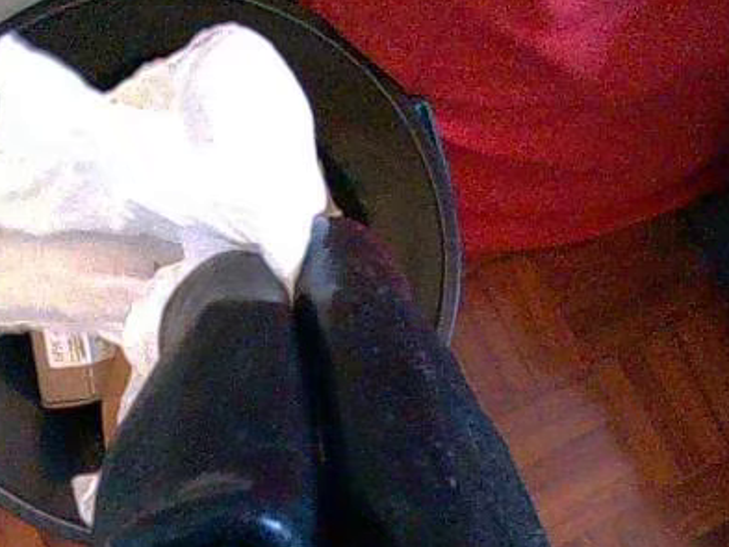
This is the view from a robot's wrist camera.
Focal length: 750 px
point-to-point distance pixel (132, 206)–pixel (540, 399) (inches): 25.8
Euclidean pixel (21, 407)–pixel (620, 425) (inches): 20.8
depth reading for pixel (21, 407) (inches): 17.3
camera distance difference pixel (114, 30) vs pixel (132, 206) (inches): 12.2
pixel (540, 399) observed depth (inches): 27.8
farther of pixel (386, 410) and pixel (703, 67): pixel (703, 67)
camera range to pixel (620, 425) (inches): 28.2
